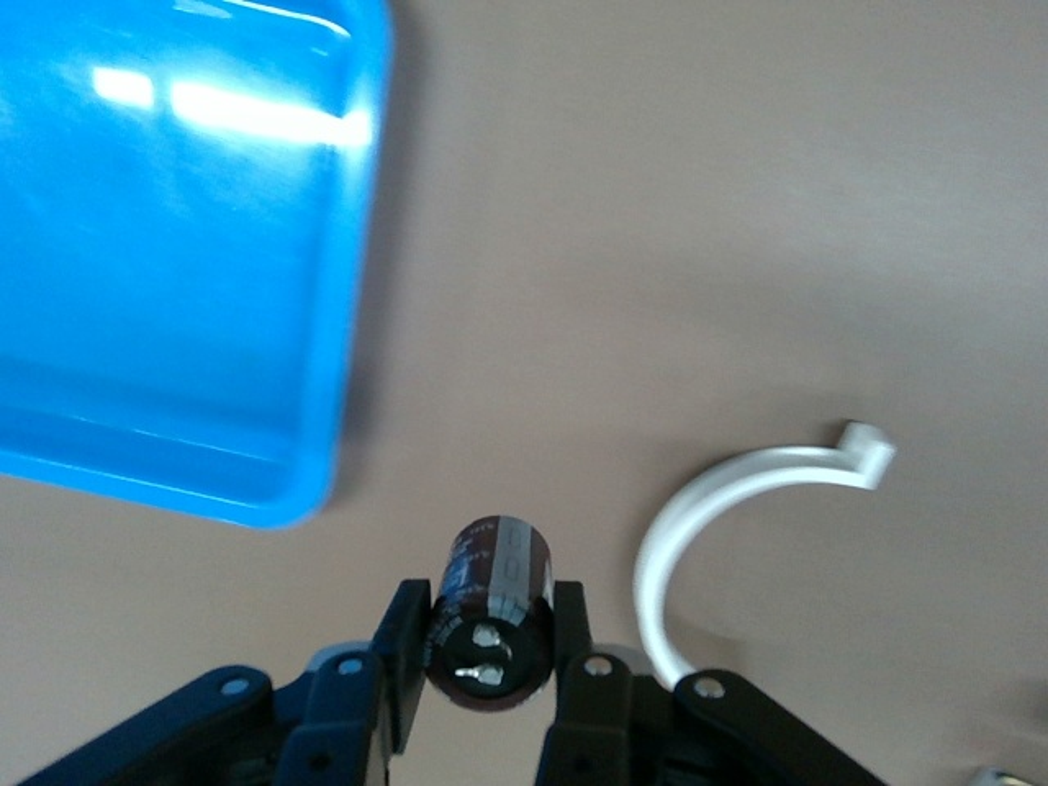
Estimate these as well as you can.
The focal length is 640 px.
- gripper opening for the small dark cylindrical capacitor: 2.7 cm.
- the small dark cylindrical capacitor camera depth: 13.7 cm.
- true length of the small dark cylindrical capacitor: 4.9 cm.
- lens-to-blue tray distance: 29.4 cm.
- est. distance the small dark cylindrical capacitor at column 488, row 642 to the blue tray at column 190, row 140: 27.7 cm.
